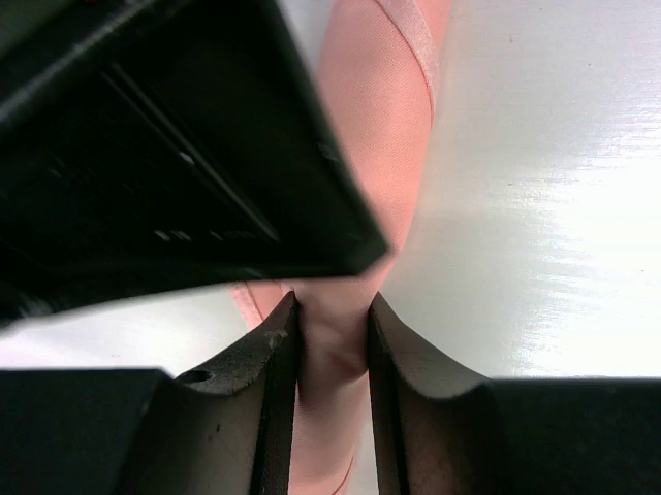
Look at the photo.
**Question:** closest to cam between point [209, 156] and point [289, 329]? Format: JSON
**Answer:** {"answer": "point [209, 156]"}

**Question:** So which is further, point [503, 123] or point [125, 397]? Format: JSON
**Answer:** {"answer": "point [503, 123]"}

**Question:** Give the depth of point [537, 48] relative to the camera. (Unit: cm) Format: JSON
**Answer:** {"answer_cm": 13}

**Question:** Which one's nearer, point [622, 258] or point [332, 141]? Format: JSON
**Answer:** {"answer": "point [332, 141]"}

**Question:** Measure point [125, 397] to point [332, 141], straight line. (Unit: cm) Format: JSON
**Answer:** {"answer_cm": 6}

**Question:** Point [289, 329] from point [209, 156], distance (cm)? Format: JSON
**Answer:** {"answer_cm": 6}

